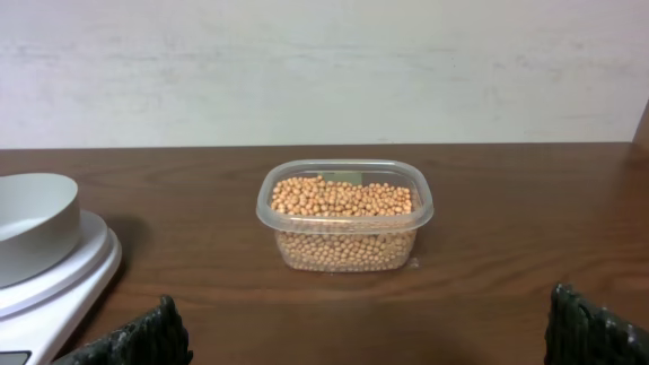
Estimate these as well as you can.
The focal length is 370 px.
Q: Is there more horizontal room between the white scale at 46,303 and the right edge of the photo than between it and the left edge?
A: yes
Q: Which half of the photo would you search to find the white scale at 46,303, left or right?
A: left
